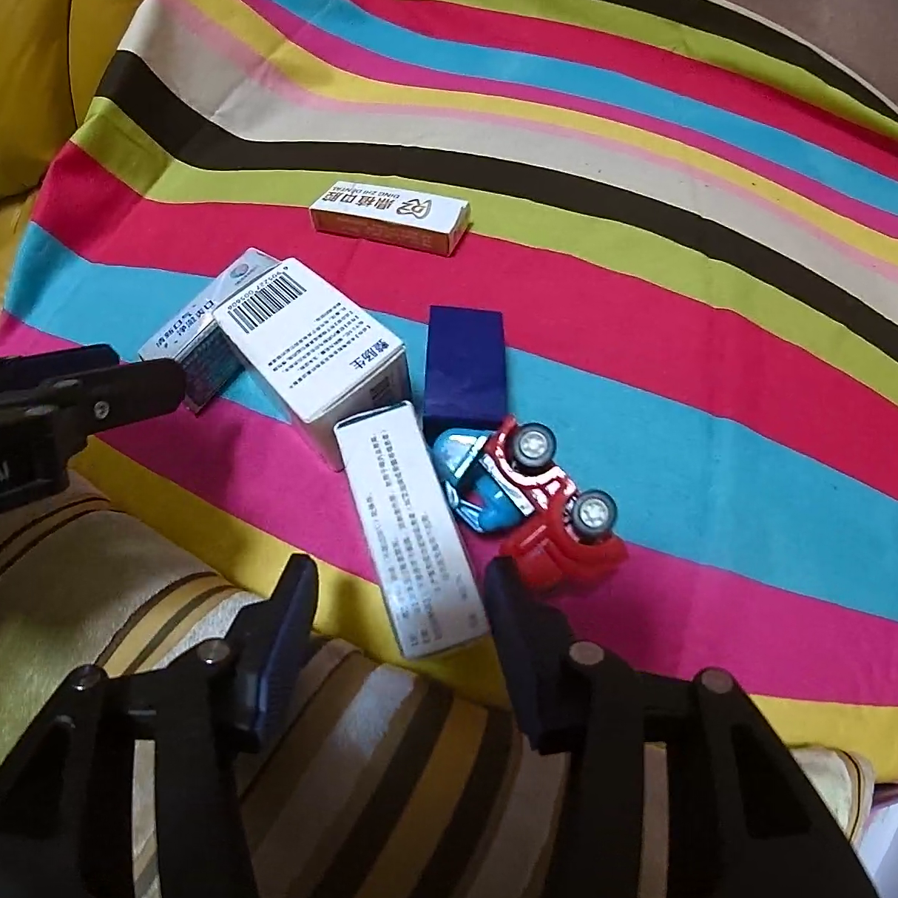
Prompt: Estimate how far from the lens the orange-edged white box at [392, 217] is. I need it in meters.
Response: 0.201

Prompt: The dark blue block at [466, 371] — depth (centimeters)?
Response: 14.8

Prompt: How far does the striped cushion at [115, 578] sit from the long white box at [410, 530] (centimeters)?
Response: 9.0

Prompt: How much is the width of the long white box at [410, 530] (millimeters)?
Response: 24

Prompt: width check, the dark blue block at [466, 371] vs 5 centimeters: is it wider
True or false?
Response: False.

